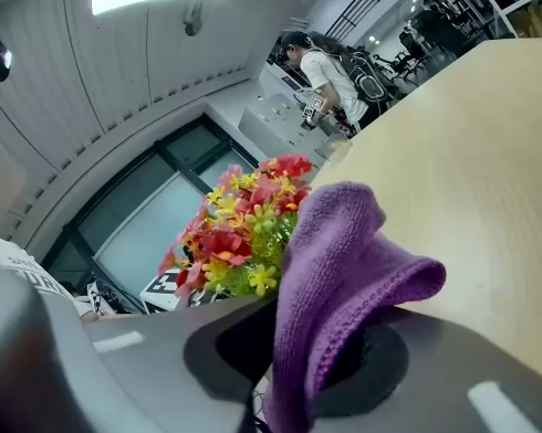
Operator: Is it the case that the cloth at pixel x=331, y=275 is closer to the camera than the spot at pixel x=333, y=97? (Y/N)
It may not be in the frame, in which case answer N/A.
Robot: Y
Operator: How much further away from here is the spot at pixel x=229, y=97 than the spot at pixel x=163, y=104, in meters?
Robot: About 0.57 meters
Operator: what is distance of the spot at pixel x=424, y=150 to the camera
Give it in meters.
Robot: About 0.23 meters
